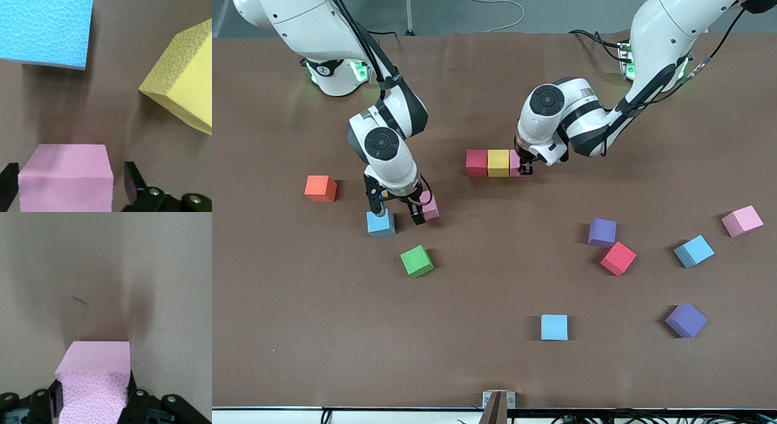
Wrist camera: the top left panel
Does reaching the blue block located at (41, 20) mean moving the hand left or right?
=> left
